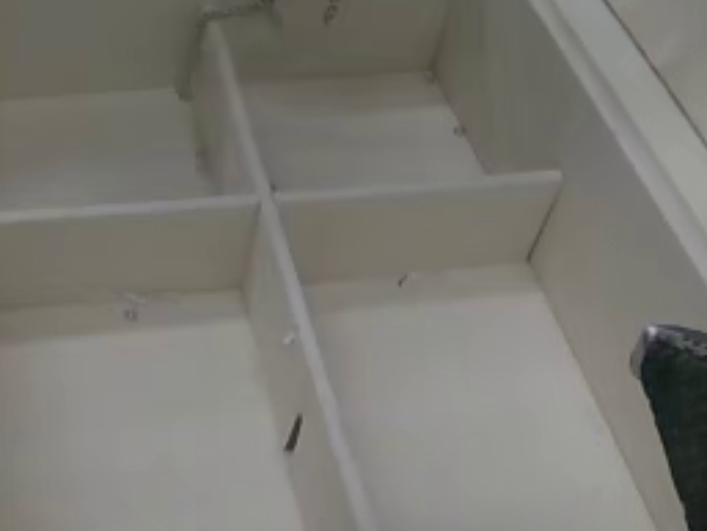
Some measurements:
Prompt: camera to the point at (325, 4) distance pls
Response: Roughly 322 millimeters.

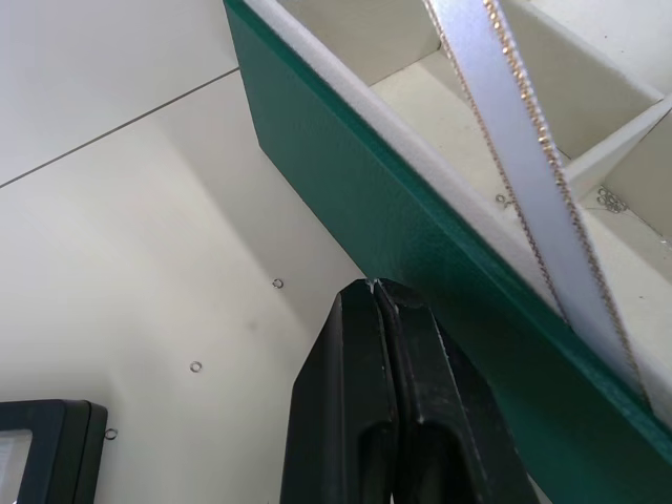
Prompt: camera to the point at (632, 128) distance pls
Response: Roughly 116 millimeters.

